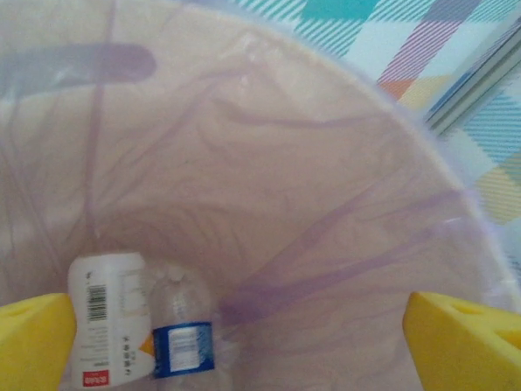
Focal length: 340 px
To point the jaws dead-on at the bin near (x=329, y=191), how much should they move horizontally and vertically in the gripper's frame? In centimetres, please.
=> right 5.4 cm / down 2.1 cm
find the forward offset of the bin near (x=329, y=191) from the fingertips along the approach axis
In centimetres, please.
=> 11.2 cm
